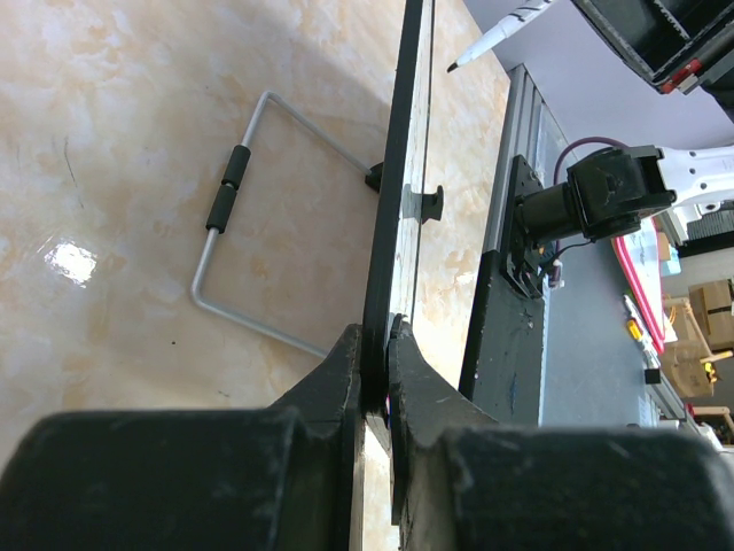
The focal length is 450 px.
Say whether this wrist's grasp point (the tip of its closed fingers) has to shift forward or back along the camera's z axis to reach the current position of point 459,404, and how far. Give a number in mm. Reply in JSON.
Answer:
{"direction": "back", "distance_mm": 65}

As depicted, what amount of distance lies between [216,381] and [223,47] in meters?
0.200

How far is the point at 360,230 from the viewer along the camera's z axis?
1.086 ft

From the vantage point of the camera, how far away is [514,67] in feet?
2.329

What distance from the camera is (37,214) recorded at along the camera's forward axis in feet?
0.599

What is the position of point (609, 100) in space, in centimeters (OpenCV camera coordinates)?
(39.0, -28.9, 73.0)

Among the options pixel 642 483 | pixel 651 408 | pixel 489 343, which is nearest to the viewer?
pixel 642 483

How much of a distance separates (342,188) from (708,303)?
3430 millimetres

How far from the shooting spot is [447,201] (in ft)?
1.435

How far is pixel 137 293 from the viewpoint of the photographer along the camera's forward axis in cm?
20.5

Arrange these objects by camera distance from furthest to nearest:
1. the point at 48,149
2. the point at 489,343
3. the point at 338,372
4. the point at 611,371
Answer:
the point at 611,371 → the point at 489,343 → the point at 48,149 → the point at 338,372

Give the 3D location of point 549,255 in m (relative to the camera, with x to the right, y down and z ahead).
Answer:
(0.230, -0.027, 0.580)

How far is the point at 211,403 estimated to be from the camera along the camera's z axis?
0.219 meters

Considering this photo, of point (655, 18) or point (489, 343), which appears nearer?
point (655, 18)

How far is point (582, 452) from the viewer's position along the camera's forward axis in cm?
3.2

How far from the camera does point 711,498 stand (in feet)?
0.099

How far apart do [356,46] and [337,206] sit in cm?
15.9

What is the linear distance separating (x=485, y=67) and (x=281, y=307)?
491mm

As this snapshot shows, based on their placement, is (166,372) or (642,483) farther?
(166,372)

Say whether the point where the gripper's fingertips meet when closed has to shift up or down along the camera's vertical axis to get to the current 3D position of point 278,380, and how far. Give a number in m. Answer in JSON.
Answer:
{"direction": "down", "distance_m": 0.039}

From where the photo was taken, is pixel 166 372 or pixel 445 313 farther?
pixel 445 313

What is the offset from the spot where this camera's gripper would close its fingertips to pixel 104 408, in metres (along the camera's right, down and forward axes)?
(-0.113, 0.036, 0.036)

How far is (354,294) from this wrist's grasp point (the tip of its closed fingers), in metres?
0.163

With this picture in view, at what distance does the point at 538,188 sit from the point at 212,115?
468 mm

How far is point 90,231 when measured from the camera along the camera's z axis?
0.642ft

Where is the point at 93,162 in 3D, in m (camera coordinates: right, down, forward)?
(-0.128, -0.052, 0.203)

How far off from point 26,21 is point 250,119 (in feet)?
0.369
